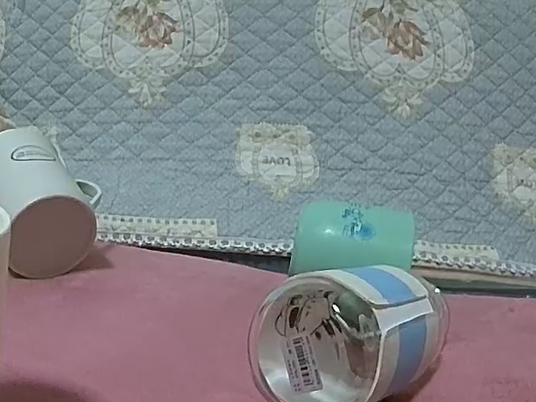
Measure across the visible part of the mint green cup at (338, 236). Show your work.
True span ~ 9.0 cm
Endpoints: (293, 238), (413, 234)
Span in pixels = sqrt((413 - 293)**2 + (238 - 234)**2) = 120 px
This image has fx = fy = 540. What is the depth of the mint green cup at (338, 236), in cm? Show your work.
Depth = focal length * true span / span in pixels = 540 * 9.0 / 120 = 40.5 cm
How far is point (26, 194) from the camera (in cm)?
34.9
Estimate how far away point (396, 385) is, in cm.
27.0
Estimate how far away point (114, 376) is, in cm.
27.4
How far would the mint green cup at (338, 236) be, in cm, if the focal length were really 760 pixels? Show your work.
Depth = focal length * true span / span in pixels = 760 * 9.0 / 120 = 57.0 cm
